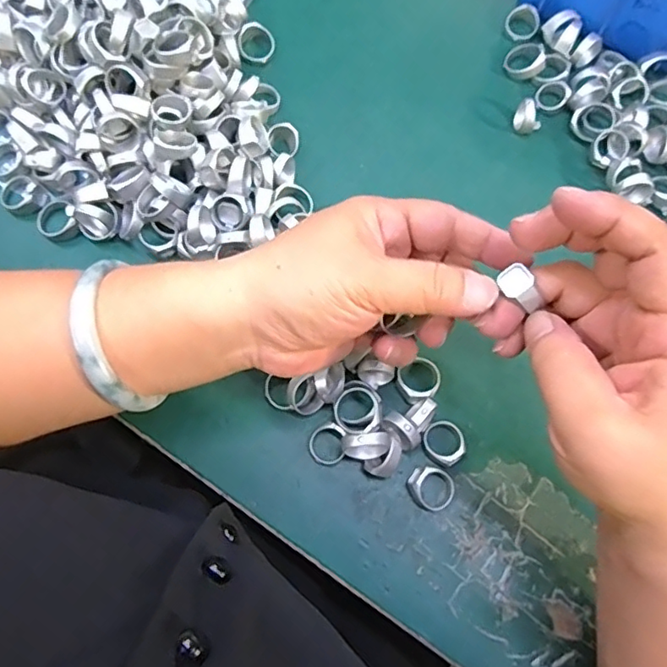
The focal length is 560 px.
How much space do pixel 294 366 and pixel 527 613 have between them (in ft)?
0.588

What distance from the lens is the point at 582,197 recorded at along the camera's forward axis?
0.191 meters

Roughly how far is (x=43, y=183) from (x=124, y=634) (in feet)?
0.912

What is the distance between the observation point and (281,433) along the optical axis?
314 mm

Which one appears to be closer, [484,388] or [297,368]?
[297,368]

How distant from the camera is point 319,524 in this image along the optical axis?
29.8 centimetres

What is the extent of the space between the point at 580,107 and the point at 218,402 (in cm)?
30.5

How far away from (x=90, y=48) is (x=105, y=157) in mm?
62

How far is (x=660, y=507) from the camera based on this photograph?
199mm

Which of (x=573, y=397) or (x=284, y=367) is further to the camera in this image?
(x=284, y=367)

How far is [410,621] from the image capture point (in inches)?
11.39

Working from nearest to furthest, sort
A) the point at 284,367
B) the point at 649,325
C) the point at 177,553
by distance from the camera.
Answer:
the point at 649,325, the point at 177,553, the point at 284,367

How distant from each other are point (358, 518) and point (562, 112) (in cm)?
30.0

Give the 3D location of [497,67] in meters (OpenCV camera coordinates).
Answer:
(0.118, -0.192, 0.397)

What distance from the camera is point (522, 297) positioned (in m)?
0.224

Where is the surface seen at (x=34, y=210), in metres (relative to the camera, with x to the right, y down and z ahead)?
(-0.186, -0.077, 0.345)

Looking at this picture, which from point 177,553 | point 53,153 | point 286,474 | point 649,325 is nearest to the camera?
point 649,325

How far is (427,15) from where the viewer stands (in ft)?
1.375

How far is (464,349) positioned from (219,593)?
18.8cm

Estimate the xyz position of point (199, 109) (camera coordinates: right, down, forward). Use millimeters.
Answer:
(-83, -138, 341)

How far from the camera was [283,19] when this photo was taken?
400mm

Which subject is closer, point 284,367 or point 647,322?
point 647,322

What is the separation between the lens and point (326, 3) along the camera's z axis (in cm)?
41.3
